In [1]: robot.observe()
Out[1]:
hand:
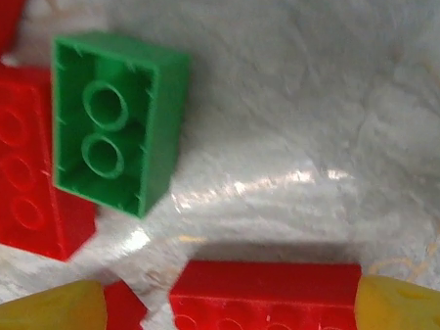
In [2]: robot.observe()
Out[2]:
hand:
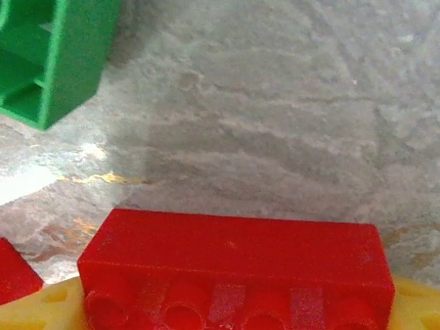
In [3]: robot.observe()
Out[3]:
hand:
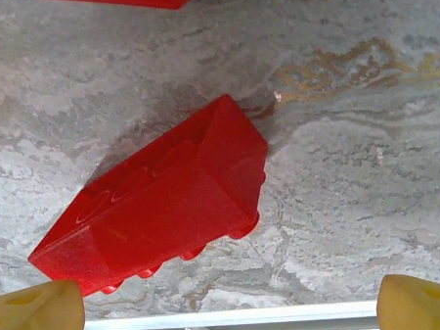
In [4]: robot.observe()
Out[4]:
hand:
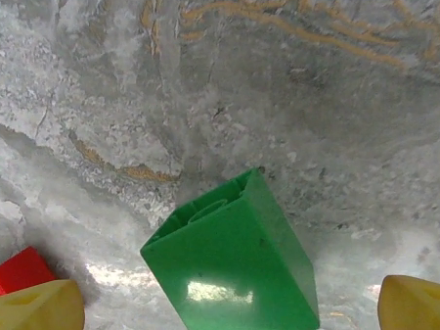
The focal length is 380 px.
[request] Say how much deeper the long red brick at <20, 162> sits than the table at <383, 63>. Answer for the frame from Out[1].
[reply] approximately 3.0 cm
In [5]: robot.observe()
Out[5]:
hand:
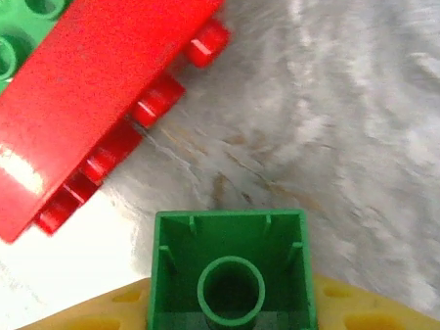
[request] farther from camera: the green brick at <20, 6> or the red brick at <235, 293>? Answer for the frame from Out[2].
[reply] the red brick
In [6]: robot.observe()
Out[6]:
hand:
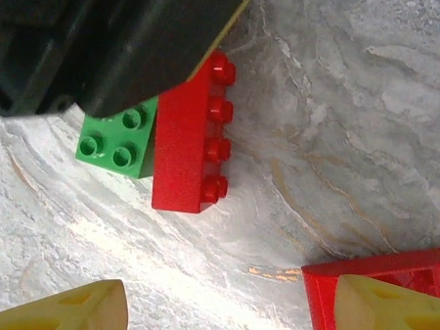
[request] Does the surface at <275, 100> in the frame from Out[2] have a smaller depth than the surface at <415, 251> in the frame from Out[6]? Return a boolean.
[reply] true
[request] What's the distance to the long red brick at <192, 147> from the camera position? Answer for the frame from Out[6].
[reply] approximately 14.2 cm
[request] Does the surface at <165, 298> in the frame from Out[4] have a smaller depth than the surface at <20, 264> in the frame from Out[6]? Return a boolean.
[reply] true
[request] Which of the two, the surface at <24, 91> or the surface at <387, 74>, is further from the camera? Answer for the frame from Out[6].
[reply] the surface at <387, 74>
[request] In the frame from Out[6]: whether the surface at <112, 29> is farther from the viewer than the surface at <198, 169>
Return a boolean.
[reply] false
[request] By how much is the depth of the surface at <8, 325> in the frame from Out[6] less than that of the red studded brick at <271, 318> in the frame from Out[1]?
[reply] 4.6 cm
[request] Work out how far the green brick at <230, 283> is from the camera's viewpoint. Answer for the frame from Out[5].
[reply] approximately 8.9 cm
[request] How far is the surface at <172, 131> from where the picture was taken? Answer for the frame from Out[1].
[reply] approximately 11.6 cm
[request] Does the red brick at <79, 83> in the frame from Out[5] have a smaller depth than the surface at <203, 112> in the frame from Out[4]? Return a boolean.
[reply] true
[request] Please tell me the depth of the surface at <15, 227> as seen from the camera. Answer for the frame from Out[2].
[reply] approximately 10.5 cm
